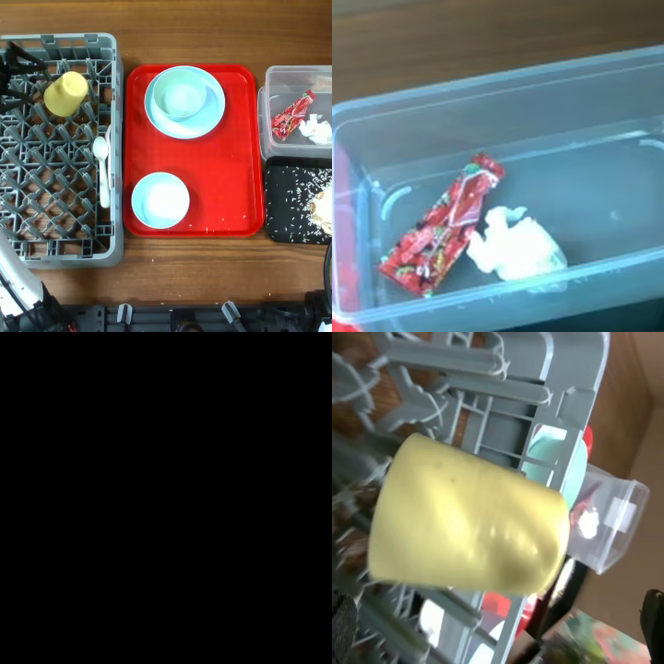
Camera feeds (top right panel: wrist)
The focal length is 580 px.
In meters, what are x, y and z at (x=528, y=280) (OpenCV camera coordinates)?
(0.020, 0.072, 0.366)

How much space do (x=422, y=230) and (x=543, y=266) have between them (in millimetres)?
108

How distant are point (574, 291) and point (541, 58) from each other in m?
0.305

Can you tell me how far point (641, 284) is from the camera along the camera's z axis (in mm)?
406

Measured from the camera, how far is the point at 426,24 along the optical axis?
2.206ft

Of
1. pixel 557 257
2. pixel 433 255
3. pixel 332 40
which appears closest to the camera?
pixel 557 257

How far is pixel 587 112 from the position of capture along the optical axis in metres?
0.509

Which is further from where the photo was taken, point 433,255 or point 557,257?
point 433,255

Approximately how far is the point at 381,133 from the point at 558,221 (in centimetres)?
16.2

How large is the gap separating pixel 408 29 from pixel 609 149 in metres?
0.280

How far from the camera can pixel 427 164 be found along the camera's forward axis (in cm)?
52.4

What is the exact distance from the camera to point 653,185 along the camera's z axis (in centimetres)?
50.4

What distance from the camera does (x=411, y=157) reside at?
51.5cm

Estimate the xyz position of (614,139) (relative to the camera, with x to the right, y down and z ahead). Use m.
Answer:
(0.109, -0.025, 0.535)

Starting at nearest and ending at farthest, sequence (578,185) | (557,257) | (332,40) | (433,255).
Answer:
(557,257)
(433,255)
(578,185)
(332,40)

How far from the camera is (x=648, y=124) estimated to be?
53.3cm

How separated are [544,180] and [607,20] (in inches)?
9.30

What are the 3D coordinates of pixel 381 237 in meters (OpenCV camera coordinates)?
(-0.096, 0.060, 0.499)

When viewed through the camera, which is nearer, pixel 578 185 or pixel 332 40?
pixel 578 185

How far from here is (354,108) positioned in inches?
17.99

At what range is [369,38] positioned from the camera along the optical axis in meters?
0.665

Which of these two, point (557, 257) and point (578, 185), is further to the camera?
point (578, 185)
